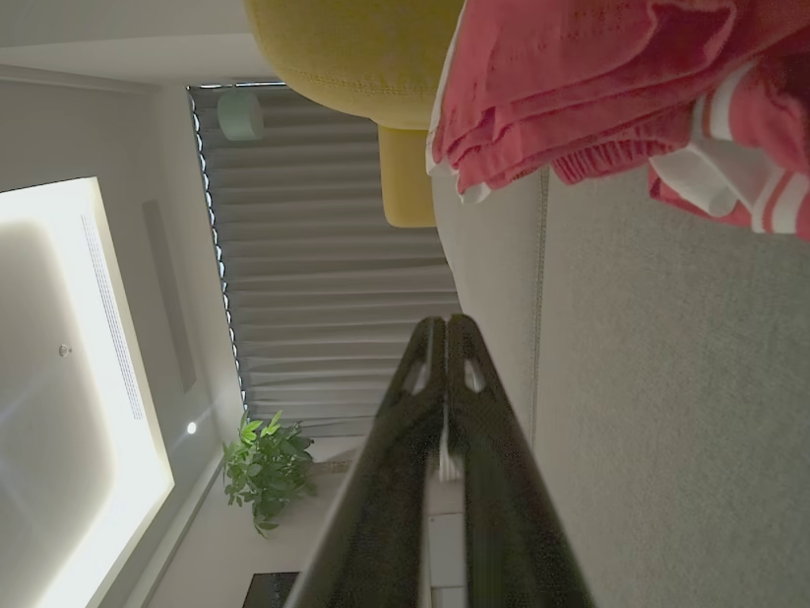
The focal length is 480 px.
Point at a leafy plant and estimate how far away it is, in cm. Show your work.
Location: (268, 458)
Endpoints: (227, 499), (303, 436)
Size in pixels = √((303 − 227)² + (499 − 436)²) = 99 px
Actual size ≈ 74.1 cm
Depth = focal length × actual size / size in pixels = 480 × 74.1 / 99 = 359.3 cm
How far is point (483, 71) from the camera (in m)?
0.16
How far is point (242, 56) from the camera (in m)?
2.26
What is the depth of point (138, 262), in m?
3.37
